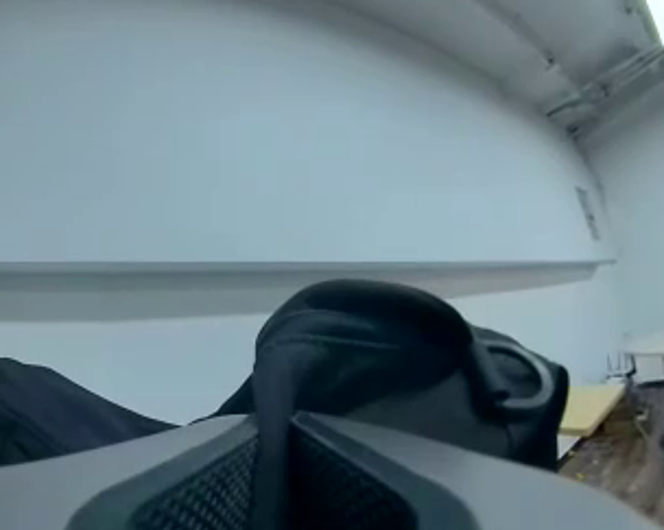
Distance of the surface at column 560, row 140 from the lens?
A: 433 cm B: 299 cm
B
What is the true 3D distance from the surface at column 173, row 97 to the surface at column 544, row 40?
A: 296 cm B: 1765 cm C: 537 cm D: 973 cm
A
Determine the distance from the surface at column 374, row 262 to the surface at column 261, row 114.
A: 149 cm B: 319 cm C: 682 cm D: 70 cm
D
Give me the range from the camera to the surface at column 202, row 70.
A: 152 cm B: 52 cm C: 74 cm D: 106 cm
D
